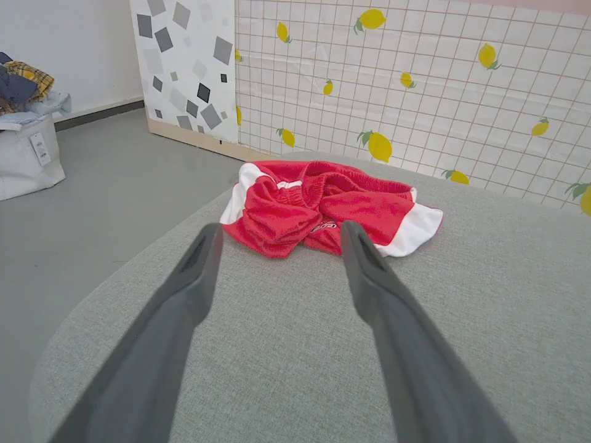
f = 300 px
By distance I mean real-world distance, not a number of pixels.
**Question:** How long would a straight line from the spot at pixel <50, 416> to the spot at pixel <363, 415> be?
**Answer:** The actual distance between the spot at pixel <50, 416> and the spot at pixel <363, 415> is close to 22.7 cm.

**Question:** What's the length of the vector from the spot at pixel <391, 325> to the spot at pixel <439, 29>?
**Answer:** Straight-line distance, the spot at pixel <391, 325> to the spot at pixel <439, 29>: 94.4 cm.

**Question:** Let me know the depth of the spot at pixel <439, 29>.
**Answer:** The spot at pixel <439, 29> is at a depth of 77.7 cm.

